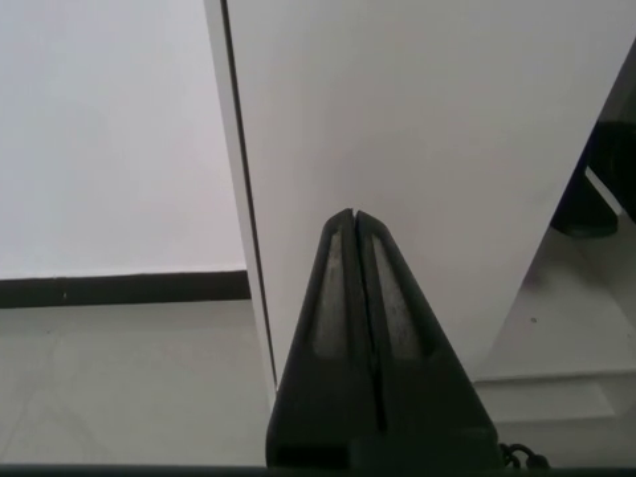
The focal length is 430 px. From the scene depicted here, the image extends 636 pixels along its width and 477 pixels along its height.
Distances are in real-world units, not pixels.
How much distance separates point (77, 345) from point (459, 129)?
2.629 ft

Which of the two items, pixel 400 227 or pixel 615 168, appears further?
pixel 615 168

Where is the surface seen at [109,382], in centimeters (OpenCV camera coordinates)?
(-37.2, 25.6, 76.9)

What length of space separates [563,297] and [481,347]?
26.7 centimetres

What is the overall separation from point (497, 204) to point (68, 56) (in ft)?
1.890

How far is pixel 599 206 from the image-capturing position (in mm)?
475

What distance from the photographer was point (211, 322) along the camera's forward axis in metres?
0.854

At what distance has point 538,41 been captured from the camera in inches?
11.36

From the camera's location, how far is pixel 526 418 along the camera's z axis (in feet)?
2.279

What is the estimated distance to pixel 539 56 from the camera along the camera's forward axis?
0.295 m

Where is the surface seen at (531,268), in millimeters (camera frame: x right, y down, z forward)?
(367, 51, 744)

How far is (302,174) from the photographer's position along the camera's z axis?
0.349 m

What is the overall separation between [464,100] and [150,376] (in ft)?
2.316

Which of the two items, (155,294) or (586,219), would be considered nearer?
(586,219)

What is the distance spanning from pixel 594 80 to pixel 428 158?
0.125 meters

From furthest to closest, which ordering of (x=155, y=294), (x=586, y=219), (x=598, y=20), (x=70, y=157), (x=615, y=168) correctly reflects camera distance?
(x=155, y=294), (x=70, y=157), (x=615, y=168), (x=586, y=219), (x=598, y=20)

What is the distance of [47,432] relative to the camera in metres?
0.706

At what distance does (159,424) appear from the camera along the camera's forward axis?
71.5cm

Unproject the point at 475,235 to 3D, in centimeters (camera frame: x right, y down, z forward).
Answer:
(14.5, -0.3, 40.2)

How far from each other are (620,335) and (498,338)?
188 mm

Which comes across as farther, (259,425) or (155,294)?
(155,294)

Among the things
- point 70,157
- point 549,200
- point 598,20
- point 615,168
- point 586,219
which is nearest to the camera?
point 598,20

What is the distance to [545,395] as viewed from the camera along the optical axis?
717 mm
